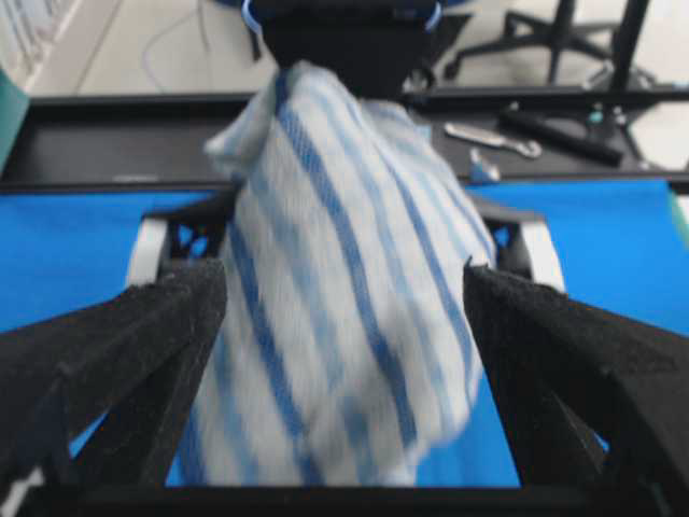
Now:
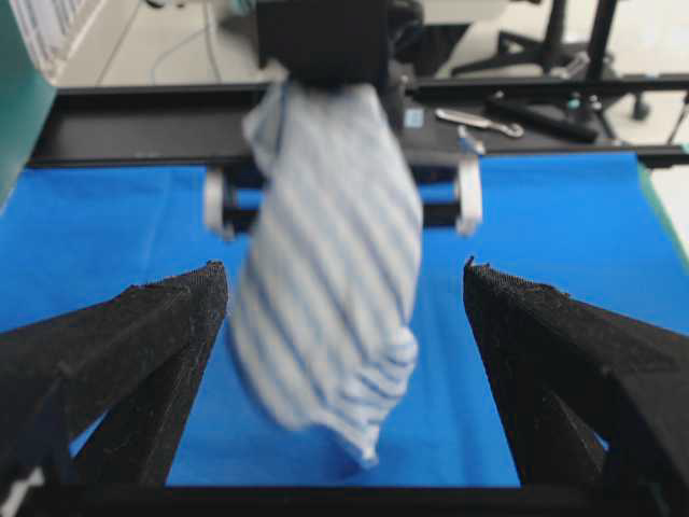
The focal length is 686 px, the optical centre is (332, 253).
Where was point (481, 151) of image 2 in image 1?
[496, 177]
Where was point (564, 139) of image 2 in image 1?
[586, 160]
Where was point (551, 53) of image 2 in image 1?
[562, 36]
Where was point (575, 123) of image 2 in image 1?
[597, 140]
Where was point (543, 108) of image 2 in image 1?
[562, 122]
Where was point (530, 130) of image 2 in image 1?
[548, 150]
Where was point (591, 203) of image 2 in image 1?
[618, 239]
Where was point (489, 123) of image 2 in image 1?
[503, 141]
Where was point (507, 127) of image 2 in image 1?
[523, 146]
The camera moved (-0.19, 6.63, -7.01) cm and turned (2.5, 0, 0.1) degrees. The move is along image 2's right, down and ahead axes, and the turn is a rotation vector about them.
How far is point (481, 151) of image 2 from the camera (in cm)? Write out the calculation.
Same point in image 1: (496, 177)
Lens distortion: small
With the camera's turn undone = (496, 177) rotated by (-2.5, 0, -0.1) degrees = (495, 207)
Disparity in y = 207 − 151 = 56 px
Pixels from centre = 207 − 253 = -46 px
Depth = (focal length × move down − pixels from centre × move ahead) / disparity = (686 × 6.63 − (-46) × (-7.01)) / 56 = (4548.18 − 322.46) / 56 = 4225.72 / 56 = 75.5 cm
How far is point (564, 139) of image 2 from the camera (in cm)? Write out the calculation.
Same point in image 1: (586, 160)
Lens distortion: small
With the camera's turn undone = (586, 160) rotated by (-2.5, 0, -0.1) degrees = (585, 190)
Disparity in y = 190 − 139 = 51 px
Pixels from centre = 190 − 253 = -63 px
Depth = (focal length × move down − pixels from centre × move ahead) / disparity = (686 × 6.63 − (-63) × (-7.01)) / 51 = (4548.18 − 441.63) / 51 = 4106.55 / 51 = 80.5 cm
